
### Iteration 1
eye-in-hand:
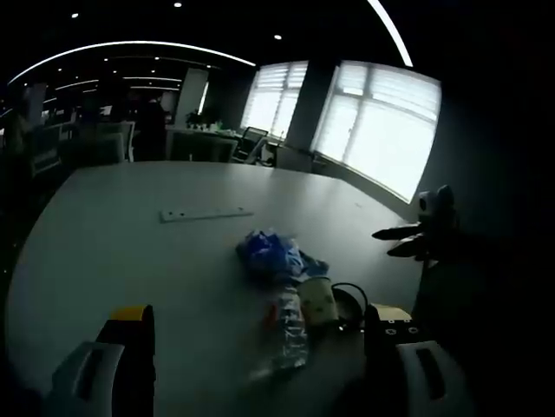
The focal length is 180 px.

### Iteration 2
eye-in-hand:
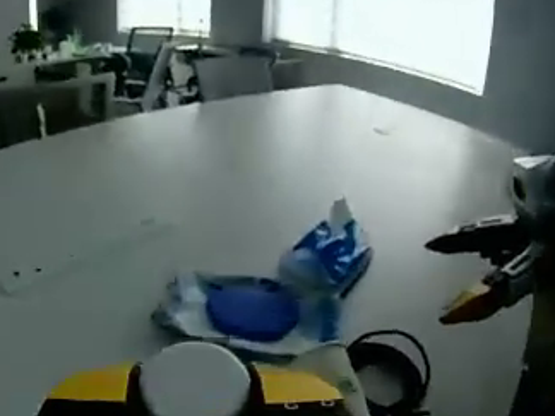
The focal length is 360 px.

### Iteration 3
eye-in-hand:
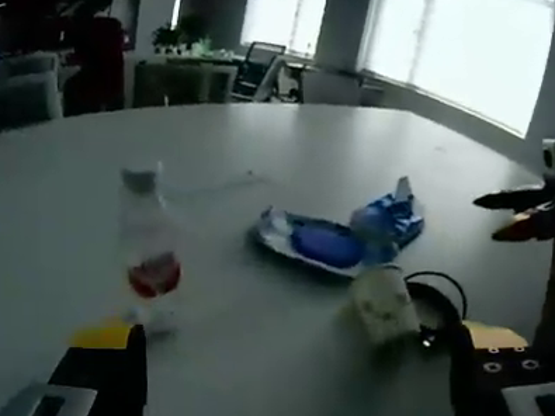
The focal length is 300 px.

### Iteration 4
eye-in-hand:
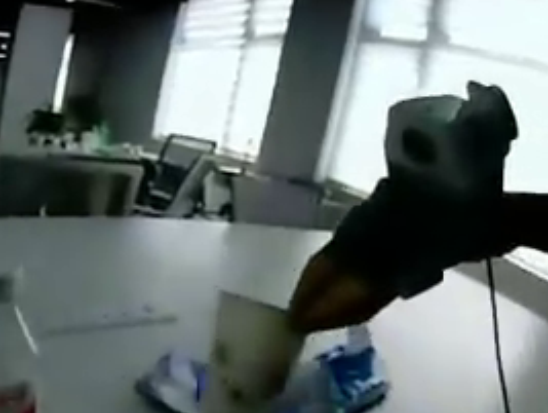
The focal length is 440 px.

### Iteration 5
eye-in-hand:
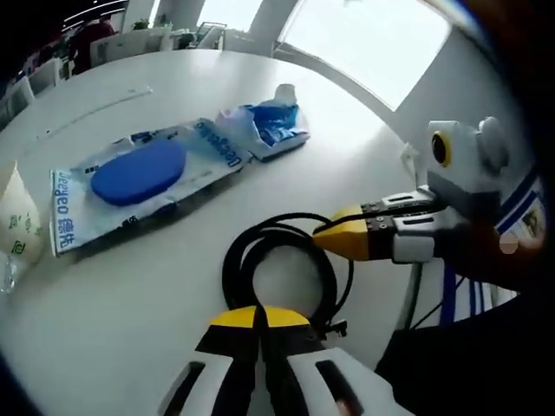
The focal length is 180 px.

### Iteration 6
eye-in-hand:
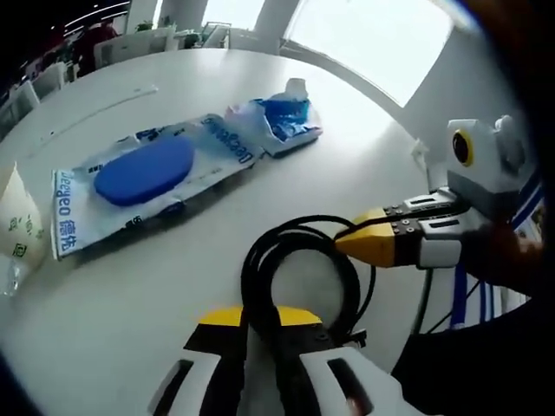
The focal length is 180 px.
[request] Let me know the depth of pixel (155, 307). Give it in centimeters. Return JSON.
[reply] {"result_cm": 10.7}
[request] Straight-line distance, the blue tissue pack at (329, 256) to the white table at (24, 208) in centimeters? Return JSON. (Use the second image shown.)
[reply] {"result_cm": 54.8}
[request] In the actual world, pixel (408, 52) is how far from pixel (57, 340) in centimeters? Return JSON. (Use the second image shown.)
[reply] {"result_cm": 239.2}
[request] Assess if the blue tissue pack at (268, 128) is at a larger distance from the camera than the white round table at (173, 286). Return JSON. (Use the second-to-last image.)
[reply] {"result": true}
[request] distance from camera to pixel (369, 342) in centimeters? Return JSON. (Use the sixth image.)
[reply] {"result_cm": 13.2}
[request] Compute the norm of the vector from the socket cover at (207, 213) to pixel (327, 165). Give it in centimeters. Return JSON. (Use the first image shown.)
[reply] {"result_cm": 251.3}
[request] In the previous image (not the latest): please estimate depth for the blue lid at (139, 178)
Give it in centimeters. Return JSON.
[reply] {"result_cm": 14.0}
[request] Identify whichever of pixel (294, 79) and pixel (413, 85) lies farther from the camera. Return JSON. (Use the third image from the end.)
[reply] {"result": "pixel (294, 79)"}
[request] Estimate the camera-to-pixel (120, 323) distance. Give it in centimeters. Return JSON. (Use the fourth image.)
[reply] {"result_cm": 52.6}
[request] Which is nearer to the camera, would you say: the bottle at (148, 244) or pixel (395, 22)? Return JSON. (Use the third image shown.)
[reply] {"result": "bottle at (148, 244)"}
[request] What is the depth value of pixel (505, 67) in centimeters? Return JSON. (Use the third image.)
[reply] {"result_cm": 155.8}
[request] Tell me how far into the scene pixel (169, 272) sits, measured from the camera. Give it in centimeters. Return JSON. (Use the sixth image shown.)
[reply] {"result_cm": 12.2}
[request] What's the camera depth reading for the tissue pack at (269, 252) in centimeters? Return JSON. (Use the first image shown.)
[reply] {"result_cm": 35.3}
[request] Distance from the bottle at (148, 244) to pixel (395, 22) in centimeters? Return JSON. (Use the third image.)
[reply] {"result_cm": 300.8}
